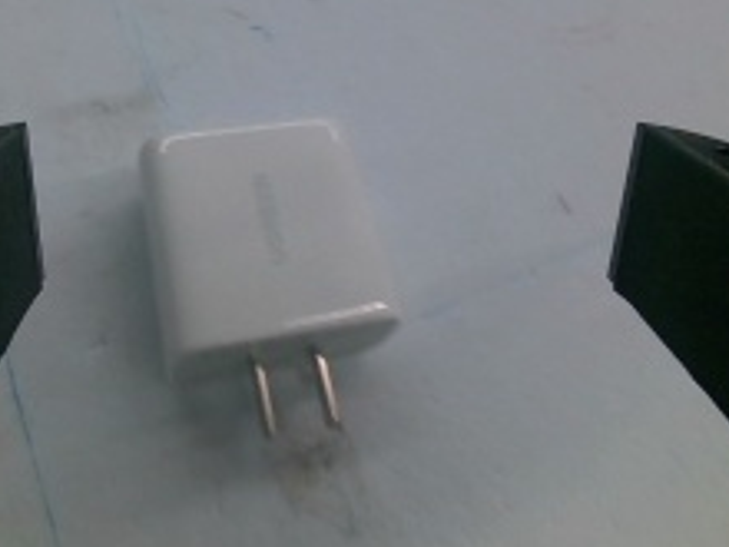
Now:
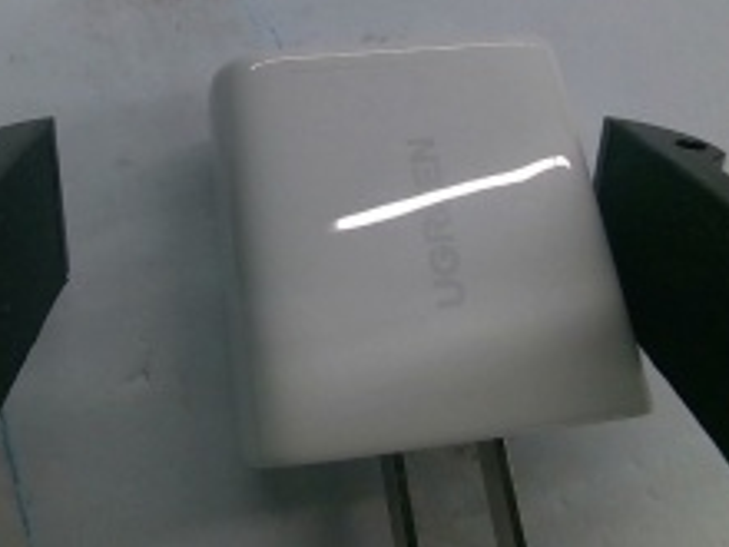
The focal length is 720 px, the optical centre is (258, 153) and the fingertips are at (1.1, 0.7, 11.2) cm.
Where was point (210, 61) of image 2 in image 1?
[140, 148]
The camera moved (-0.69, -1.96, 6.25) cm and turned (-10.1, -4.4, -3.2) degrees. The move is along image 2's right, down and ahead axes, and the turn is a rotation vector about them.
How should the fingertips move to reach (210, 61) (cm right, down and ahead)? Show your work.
Match in image 1: (140, 148)
Lens distortion: small
Corrected for the turn = (140, 148) rotated by (10.1, 4.4, 3.2) degrees = (199, 15)
Parallax in y = 15 - 61 = -46 px
Pixels from centre = 15 - 153 = -138 px
Depth = (focal length * move down - pixels from centre * move ahead) / parallax = (720 * (-1.96) - (-138) * 6.25) / (-46) = (-1411.2 - (-862.5)) / (-46) = -548.7 / (-46) = 11.9 cm
Right of the camera = (x - centre x) * depth / focal length = (210 - 258) * 11.9 / 720 = -0.8 cm
Down from the camera = (y - centre y) * depth / focal length = (61 - 153) * 11.9 / 720 = -1.5 cm
From the fingertips = (right, down, depth) - fingertips = (-0.8, -1.5, 11.9) - (1.1, 0.7, 11.2) = (-1.9, -2.2, 0.7) cm
Between the fingers? no
